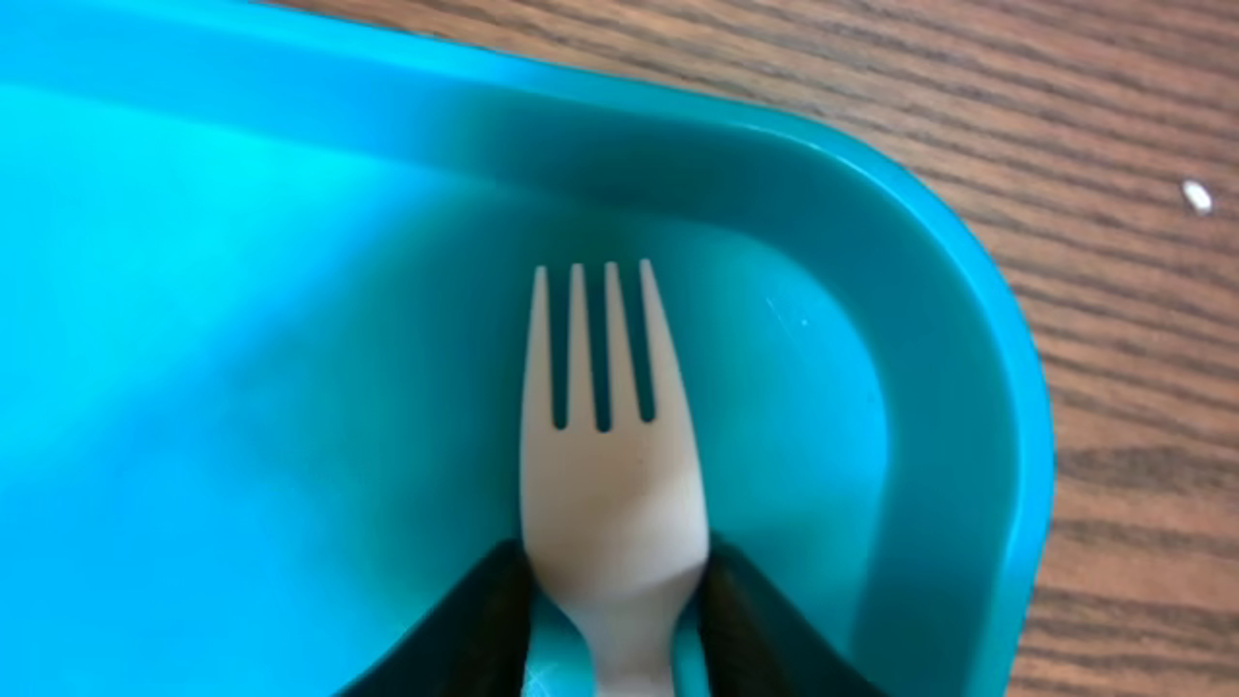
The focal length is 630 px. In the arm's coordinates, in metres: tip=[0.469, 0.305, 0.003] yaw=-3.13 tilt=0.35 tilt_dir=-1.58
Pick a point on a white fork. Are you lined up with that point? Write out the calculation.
White fork: pixel (612, 494)
Spot straight below the gripper: (612, 576)
Offset right in the picture ~ 0.000 m
Offset up in the picture ~ 0.015 m
Picture right, in the arm's axes = (cos(yaw), sin(yaw)) = (cos(-3.13), sin(-3.13)) = (-1.000, -0.012)
Picture up, in the arm's axes = (-sin(yaw), cos(yaw)) = (0.012, -1.000)
Move = offset right * picture right + offset up * picture up = 0.000 * (-1.000, -0.012) + 0.015 * (0.012, -1.000) = (0.000, -0.015) m
Target = tip + move = (0.469, 0.305) + (0.000, -0.015) = (0.469, 0.290) m
Distance to move = sqrt(0.000**2 + (-0.015)**2) = 0.015 m
Lined up (within 0.02 m)? 0.015 < 0.02, so yes
